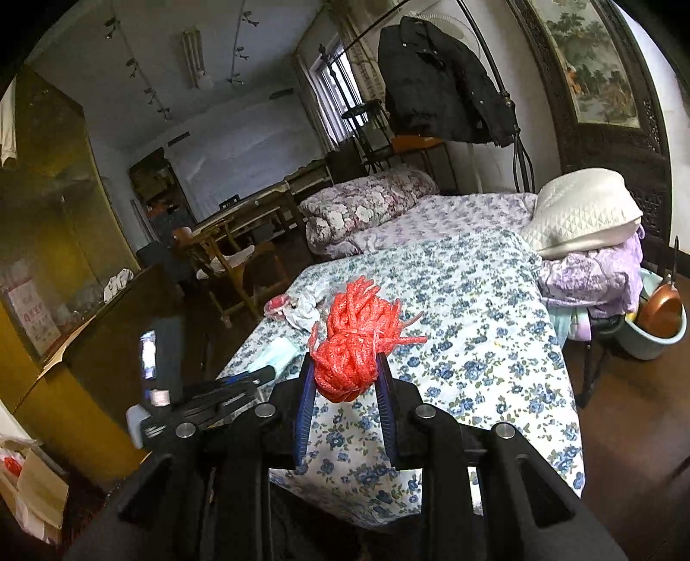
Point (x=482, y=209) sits 1.1 meters from the camera.
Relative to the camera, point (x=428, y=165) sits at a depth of 1.7 meters.
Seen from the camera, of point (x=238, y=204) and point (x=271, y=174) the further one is point (x=271, y=174).
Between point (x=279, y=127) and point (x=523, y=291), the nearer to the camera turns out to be point (x=523, y=291).
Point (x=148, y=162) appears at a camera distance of 2.5 meters.
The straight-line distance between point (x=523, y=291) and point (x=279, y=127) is 3.7 meters.
